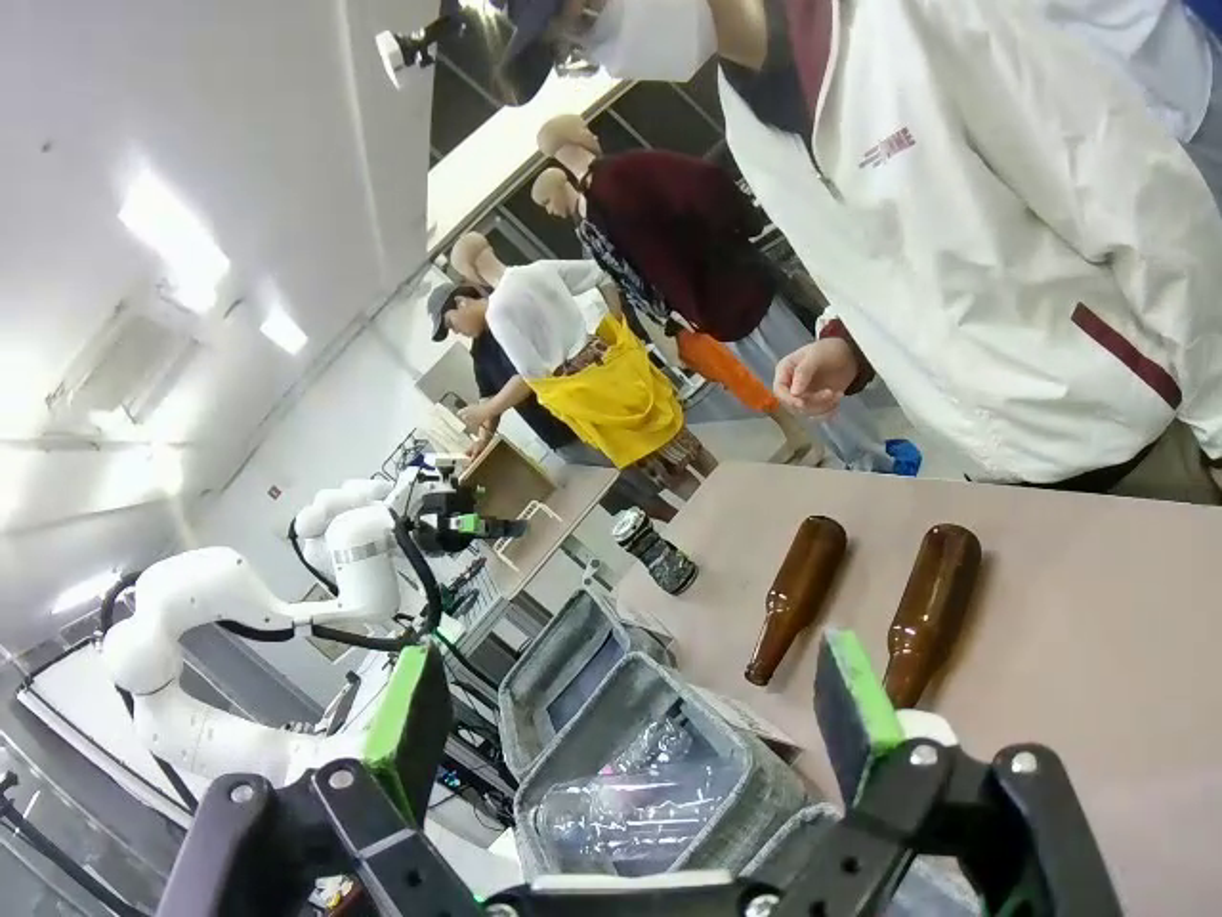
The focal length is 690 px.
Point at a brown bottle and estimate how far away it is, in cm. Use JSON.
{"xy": [816, 553], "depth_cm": 68.8}
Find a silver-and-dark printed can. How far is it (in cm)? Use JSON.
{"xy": [669, 564], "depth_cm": 95.6}
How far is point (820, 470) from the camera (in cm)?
89.2
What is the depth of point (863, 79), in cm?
46.2
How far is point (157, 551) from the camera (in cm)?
462.7
